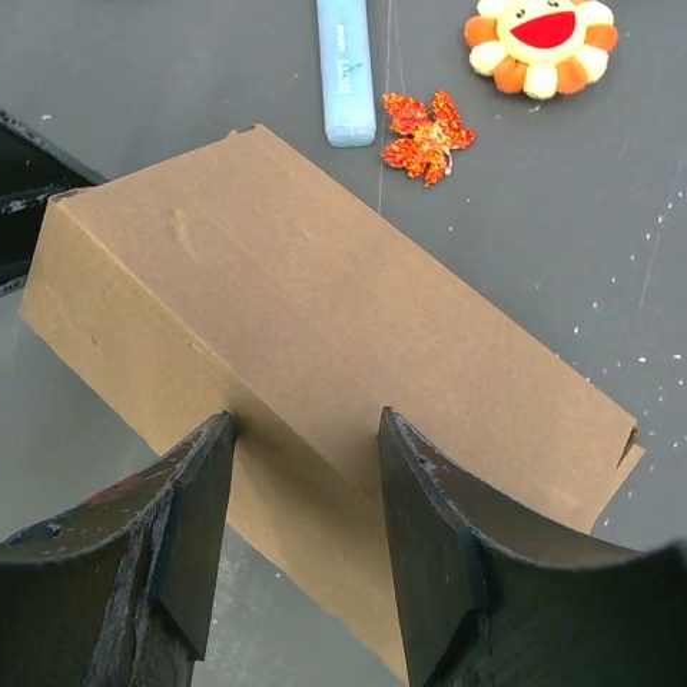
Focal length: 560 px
- If arms enter from the left and right edges of the photo and the nearer arm always does the grasp, should the left arm take the smiley flower @ x=544, y=49?
- No.
- Which side of centre would the smiley flower @ x=544, y=49 appear on in a copy of this photo wrongly mirrored left-to-right once, left or right?
- Left.
